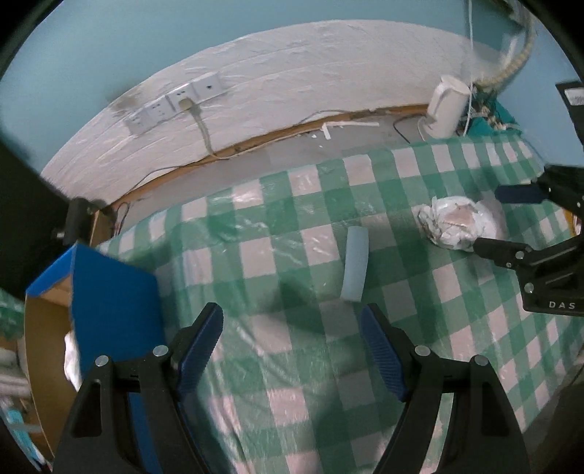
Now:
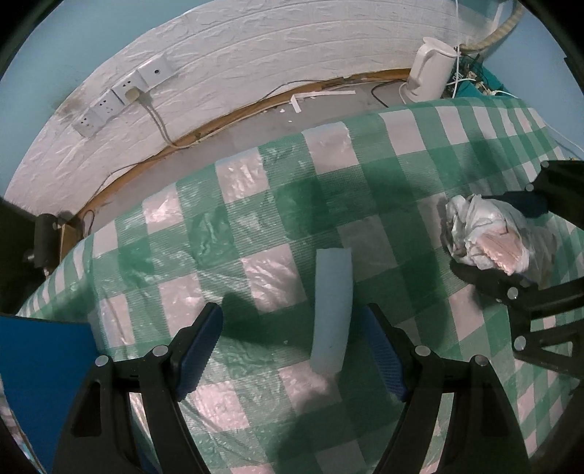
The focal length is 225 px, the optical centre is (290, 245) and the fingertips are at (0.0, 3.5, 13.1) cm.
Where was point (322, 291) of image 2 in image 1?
[350, 251]
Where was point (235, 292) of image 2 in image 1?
[294, 251]
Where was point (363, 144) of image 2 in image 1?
[380, 169]
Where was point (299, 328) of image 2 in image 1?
[334, 276]
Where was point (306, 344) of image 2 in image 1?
[338, 287]
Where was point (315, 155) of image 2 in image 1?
[350, 174]
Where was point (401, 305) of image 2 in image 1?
[398, 270]
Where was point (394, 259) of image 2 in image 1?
[394, 240]
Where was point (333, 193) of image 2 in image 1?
[359, 197]
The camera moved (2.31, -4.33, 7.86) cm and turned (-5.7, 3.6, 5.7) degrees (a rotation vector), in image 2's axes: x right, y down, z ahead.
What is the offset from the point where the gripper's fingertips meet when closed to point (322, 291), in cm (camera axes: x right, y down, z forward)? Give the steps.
In image 1: (350, 251)
Lens distortion: small
Corrected for the turn = (350, 251) rotated by (5.7, -3.6, -5.7) degrees = (334, 223)
Parallax in y = 223 − 291 = -68 px
Pixels from centre = 223 − 245 = -22 px
Depth = (focal length × move down − pixels from centre × move ahead) ÷ parallax = (225 × (-4.33) − (-22) × 7.86) ÷ (-68) = (-974.25 − (-172.92)) ÷ (-68) = -801.33 ÷ (-68) = 11.8 cm
Right of the camera = (x − centre x) × depth ÷ focal length = (322 − 290) × 11.8 ÷ 225 = 1.7 cm
Down from the camera = (y − centre y) × depth ÷ focal length = (291 − 245) × 11.8 ÷ 225 = 2.4 cm
From the fingertips = (right, down, depth) − fingertips = (1.7, 2.4, 11.8) − (0.0, 3.5, 13.1) = (1.7, -1.1, -1.3) cm
Would closing now pinch that exact spot? maybe
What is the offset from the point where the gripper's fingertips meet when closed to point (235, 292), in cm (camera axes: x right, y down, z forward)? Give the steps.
In image 1: (294, 251)
Lens distortion: small
Corrected for the turn = (294, 251) rotated by (5.7, -3.6, -5.7) degrees = (279, 229)
Parallax in y = 229 − 292 = -63 px
Pixels from centre = 229 − 245 = -16 px
Depth = (focal length × move down − pixels from centre × move ahead) ÷ parallax = (225 × (-4.33) − (-16) × 7.86) ÷ (-63) = (-974.25 − (-125.76)) ÷ (-63) = -848.49 ÷ (-63) = 13.5 cm
Right of the camera = (x − centre x) × depth ÷ focal length = (235 − 290) × 13.5 ÷ 225 = -3.3 cm
Down from the camera = (y − centre y) × depth ÷ focal length = (292 − 245) × 13.5 ÷ 225 = 2.8 cm
From the fingertips = (right, down, depth) − fingertips = (-3.3, 2.8, 13.5) − (0.0, 3.5, 13.1) = (-3.3, -0.7, 0.4) cm
Would closing now pinch that exact spot? maybe
